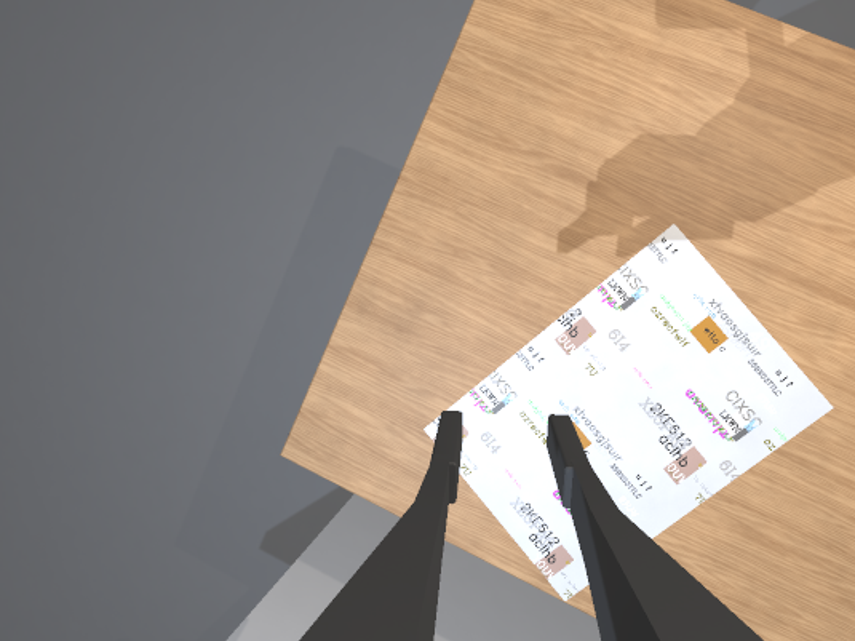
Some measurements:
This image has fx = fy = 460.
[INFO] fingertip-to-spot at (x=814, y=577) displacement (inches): 11.2 to the right, 9.2 down, 7.6 forward
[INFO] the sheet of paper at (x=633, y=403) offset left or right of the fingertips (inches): 5.0 to the right
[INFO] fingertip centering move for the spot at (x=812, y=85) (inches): 10.5 to the right, 7.4 up
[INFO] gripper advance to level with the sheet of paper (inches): 9.1
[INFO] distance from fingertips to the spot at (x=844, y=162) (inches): 16.0
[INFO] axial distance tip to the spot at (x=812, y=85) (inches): 10.4
